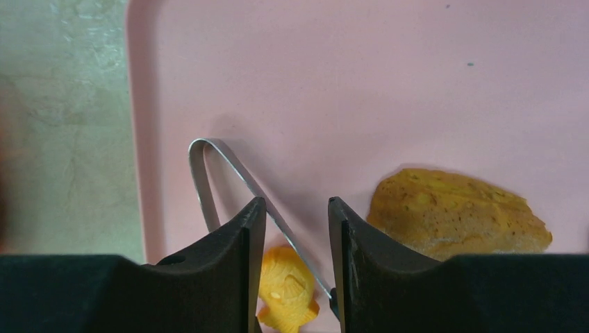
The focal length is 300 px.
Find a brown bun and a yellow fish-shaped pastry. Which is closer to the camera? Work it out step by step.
Brown bun: at (458, 209), depth ~ 14.7 cm
Yellow fish-shaped pastry: at (286, 286), depth ~ 17.2 cm
Depths: 14.7 < 17.2
Closer to the camera: brown bun
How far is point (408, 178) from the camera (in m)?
0.160
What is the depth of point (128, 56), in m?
0.163
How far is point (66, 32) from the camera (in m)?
0.164
